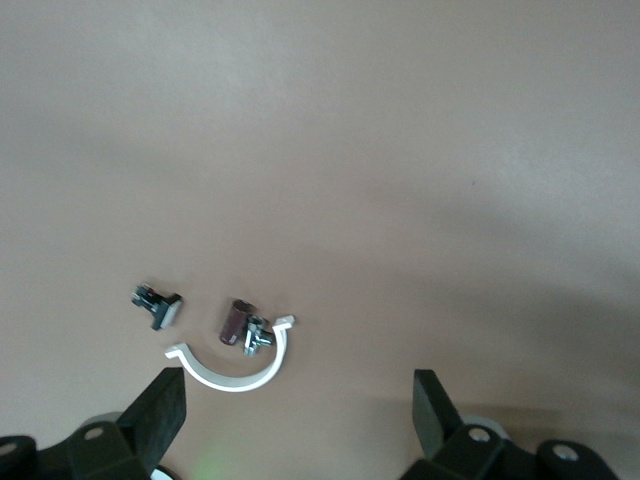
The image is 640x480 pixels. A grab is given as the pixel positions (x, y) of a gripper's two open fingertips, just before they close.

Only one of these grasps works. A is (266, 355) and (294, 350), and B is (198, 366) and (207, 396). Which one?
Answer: A

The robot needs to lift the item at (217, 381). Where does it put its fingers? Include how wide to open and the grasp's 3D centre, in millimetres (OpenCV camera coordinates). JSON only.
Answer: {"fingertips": [[243, 368], [251, 391]], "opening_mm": 43, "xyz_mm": [-115, 208, 592]}

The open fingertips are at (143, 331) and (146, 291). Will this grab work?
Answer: No

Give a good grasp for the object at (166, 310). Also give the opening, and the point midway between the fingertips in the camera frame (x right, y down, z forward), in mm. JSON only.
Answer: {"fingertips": [[161, 331], [166, 285]], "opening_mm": 76, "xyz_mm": [-232, 94, 562]}

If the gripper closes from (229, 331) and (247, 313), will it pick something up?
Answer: No

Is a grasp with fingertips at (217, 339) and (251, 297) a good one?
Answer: Yes

